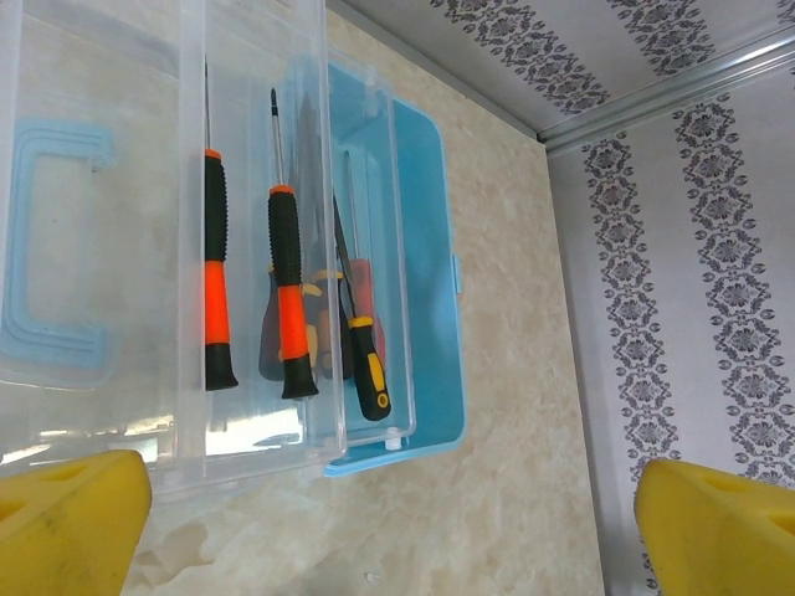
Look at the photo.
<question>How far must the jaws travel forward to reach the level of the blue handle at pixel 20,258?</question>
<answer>The blue handle at pixel 20,258 lies ahead of the gripper tips, along the gripper axis, by 0.155 metres.</answer>
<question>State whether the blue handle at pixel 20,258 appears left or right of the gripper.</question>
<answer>Aligning the TCP with the blue handle at pixel 20,258 requires a shift to the left.</answer>
